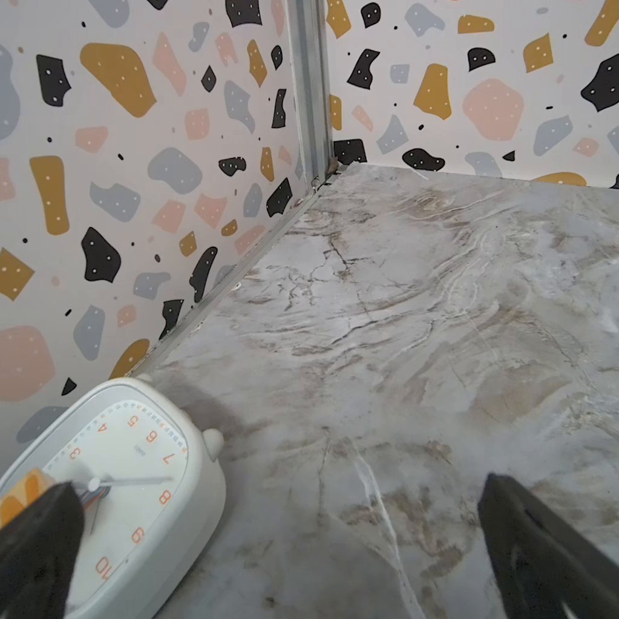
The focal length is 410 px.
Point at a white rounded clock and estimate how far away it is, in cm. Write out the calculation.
Position in the image: (122, 441)
Edges: (34, 440), (192, 562)
Size in the image = √((192 − 34)² + (562 − 440)²) = 200 px
Actual size ≈ 9.8 cm
Distance = focal length × actual size ÷ size in the image = 410 × 9.8 ÷ 200 = 20.1 cm
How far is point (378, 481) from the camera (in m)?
0.21
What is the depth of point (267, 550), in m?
0.19
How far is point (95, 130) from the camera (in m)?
0.30
